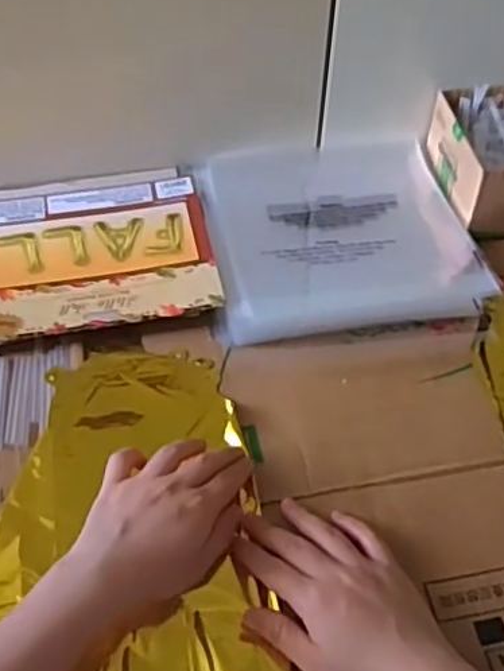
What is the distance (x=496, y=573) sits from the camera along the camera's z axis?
1.609 ft

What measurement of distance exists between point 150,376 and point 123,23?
1.089ft

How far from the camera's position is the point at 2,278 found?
2.062ft

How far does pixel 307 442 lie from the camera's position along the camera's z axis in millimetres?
550

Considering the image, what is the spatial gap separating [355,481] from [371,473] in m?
0.01

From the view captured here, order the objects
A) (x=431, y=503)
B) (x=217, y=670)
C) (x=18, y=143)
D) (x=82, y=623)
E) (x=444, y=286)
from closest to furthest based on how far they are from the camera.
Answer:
(x=82, y=623), (x=217, y=670), (x=431, y=503), (x=444, y=286), (x=18, y=143)

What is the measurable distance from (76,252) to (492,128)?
0.39m

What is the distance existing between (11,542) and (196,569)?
0.13m

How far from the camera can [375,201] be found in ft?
2.31

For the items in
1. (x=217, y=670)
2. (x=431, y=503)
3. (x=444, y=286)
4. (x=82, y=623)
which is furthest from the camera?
(x=444, y=286)

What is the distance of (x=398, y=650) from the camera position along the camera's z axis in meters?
0.41

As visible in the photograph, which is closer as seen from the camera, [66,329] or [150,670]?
[150,670]

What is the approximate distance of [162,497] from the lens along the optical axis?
0.46 metres

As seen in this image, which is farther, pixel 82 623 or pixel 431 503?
pixel 431 503

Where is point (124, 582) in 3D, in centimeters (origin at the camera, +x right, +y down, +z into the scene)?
(-7.1, 13.8, 41.5)

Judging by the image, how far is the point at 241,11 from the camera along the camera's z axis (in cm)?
72.9

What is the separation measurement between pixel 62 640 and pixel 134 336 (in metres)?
0.27

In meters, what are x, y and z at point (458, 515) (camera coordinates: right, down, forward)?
(0.139, 0.122, 0.511)

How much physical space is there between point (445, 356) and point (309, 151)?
260 millimetres

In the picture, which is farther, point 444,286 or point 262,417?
point 444,286

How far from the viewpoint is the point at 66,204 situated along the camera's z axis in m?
0.69

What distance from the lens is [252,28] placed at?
73.6 cm

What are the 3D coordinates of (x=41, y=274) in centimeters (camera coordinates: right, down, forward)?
(-17.1, -4.8, 63.2)
